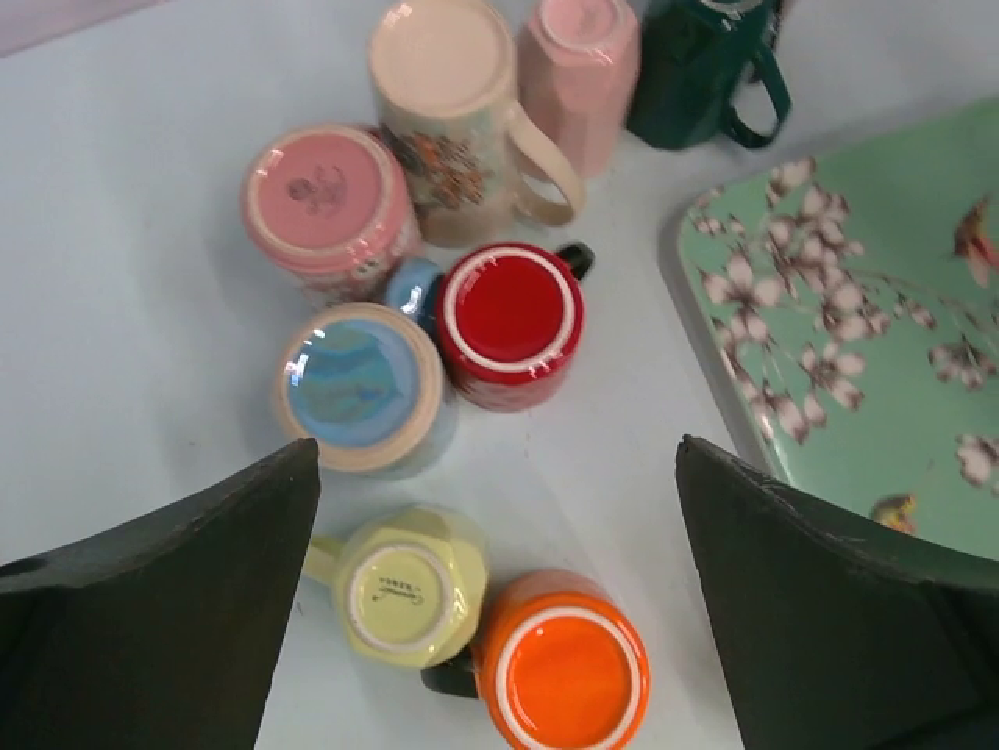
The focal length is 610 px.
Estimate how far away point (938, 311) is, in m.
0.41
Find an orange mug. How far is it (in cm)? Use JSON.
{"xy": [556, 663], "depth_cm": 29.5}
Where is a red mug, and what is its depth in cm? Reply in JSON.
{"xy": [511, 311], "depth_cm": 33.0}
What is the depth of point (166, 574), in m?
0.08
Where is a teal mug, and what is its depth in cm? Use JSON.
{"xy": [698, 42], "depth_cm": 35.5}
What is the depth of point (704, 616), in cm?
37.8
